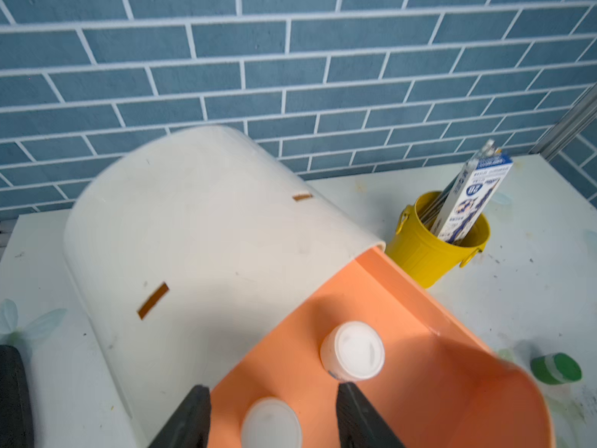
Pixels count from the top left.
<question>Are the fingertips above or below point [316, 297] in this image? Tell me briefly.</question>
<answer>The fingertips appear below point [316, 297] in the image.</answer>
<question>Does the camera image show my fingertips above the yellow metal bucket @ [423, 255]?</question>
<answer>No.</answer>
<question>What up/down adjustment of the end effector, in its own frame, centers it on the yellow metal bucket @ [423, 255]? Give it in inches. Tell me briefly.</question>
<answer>It's 3.5 inches down.</answer>
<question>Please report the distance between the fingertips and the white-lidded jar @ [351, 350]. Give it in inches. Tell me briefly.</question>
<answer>Distance is 3.3 inches.</answer>
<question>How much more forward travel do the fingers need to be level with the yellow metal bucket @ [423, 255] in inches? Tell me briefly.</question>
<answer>I'd say 9.8 inches.</answer>
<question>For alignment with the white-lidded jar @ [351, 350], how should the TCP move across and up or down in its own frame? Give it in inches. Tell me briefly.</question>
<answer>It's 1.9 inches to the right and 1.7 inches down.</answer>
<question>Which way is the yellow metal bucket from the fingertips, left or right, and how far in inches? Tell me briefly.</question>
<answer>About 8.2 inches to the right.</answer>
